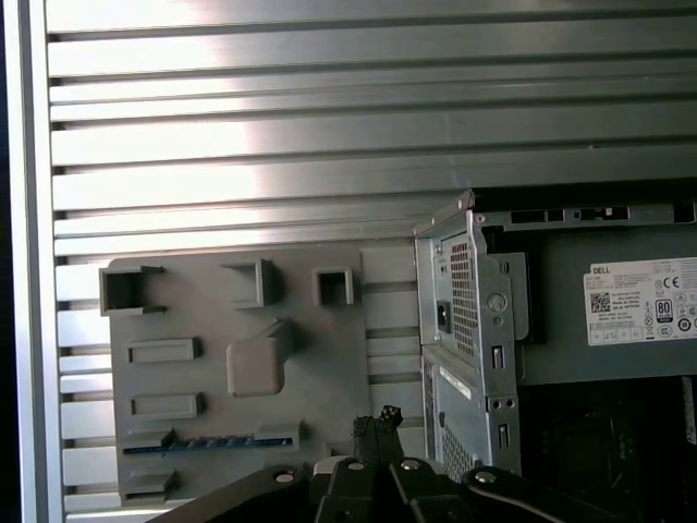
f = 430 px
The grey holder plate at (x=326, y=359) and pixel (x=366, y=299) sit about 6.2 cm from each other.
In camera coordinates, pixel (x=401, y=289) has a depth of 38.1 cm.
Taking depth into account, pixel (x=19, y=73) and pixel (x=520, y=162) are 45.4 cm apart.
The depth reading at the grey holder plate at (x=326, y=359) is 37.2 cm.
